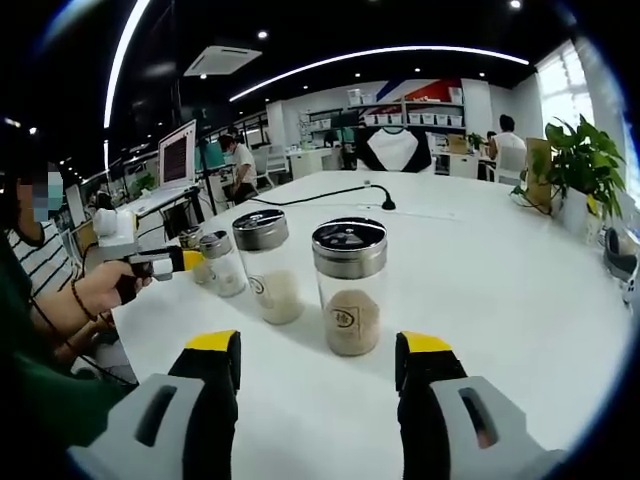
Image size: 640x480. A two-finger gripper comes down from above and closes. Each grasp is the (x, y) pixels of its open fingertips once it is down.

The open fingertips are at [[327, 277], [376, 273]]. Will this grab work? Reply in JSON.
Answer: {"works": false, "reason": "too_narrow"}

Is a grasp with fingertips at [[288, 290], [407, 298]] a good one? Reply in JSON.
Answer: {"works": false, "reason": "slips"}

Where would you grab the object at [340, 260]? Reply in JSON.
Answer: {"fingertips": [[303, 269], [399, 264]]}

